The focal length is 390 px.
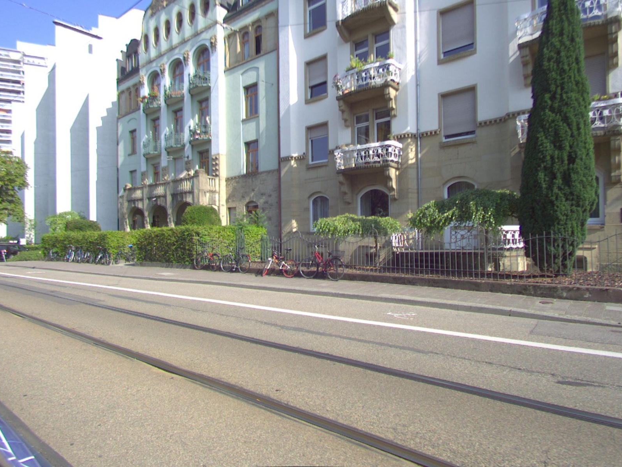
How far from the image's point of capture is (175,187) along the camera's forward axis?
25.5 metres

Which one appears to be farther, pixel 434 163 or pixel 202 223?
pixel 202 223

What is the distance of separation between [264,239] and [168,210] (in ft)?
33.1

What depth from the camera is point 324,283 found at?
12325 mm

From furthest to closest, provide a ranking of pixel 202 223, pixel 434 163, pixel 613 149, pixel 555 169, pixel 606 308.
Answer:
pixel 202 223 > pixel 434 163 > pixel 613 149 > pixel 555 169 > pixel 606 308

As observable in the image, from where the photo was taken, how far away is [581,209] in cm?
915

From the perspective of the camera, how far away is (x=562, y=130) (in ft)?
30.4

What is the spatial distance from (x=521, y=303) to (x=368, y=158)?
12694 millimetres

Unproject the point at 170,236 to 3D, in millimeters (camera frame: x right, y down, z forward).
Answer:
(-6845, 112, 18696)

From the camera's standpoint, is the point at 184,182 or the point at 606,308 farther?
the point at 184,182

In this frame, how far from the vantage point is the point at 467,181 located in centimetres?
1627

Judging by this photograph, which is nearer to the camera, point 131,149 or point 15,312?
point 15,312

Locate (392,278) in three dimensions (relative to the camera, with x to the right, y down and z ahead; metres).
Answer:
(2.36, 1.28, 11.34)

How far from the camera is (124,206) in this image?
1337 inches

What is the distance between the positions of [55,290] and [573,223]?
14558mm

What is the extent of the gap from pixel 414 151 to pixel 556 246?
349 inches

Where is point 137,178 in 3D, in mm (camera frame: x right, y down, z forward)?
(-14704, -4493, 32516)

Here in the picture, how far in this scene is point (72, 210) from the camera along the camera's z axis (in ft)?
145

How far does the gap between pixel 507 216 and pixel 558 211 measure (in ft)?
4.40

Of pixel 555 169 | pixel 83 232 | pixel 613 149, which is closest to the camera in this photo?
pixel 555 169

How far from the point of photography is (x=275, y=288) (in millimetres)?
11556

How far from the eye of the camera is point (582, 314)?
761 cm

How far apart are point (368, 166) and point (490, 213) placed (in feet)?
24.6
